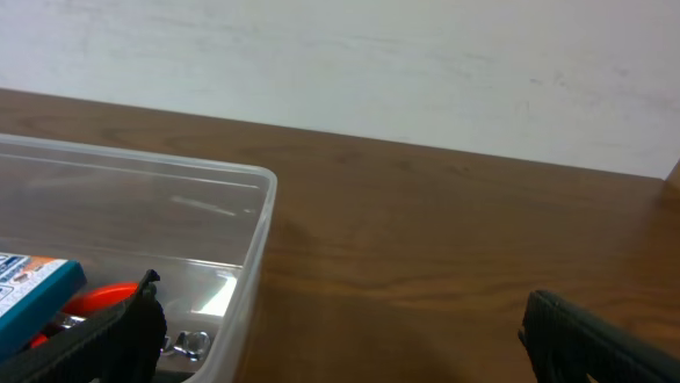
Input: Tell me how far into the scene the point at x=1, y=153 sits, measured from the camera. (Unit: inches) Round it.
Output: It's roughly 11 inches from the lens.
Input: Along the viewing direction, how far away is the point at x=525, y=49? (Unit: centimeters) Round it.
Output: 54 centimeters or so.
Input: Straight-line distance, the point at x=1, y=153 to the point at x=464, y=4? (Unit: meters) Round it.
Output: 0.54 meters or so.
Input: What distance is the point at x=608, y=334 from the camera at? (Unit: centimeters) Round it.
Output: Around 7 centimeters.
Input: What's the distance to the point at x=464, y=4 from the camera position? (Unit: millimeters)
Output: The camera is 512 millimeters from the point at x=464, y=4.
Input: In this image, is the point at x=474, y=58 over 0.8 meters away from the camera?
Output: no
